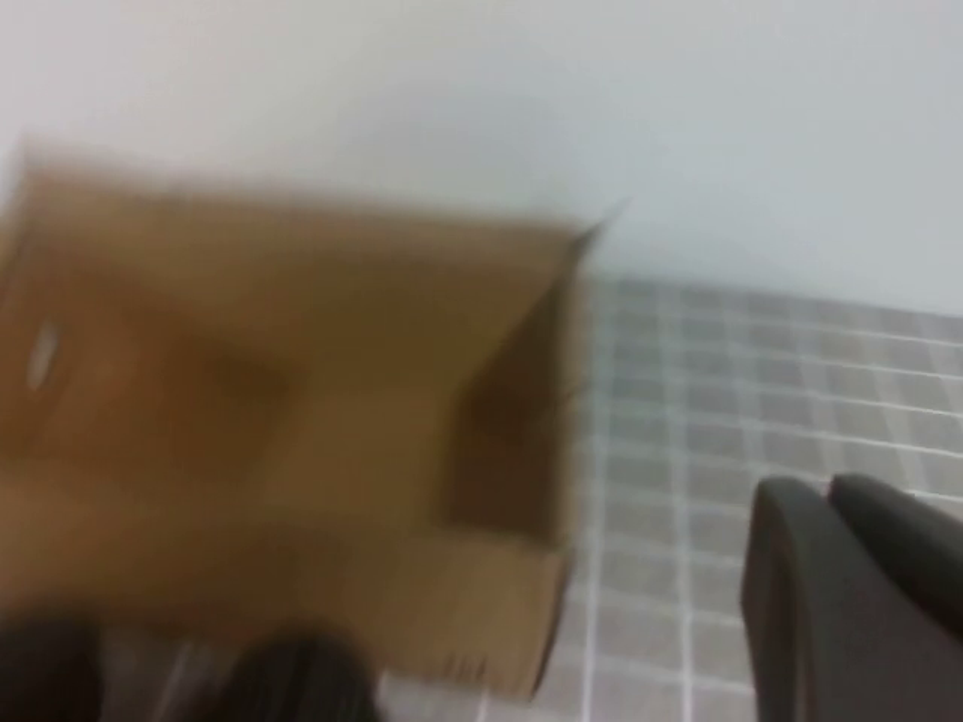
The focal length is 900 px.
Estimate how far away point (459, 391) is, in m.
0.56
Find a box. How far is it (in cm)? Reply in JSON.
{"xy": [366, 488], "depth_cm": 50.5}
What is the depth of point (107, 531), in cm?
38.1
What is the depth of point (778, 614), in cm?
10.5
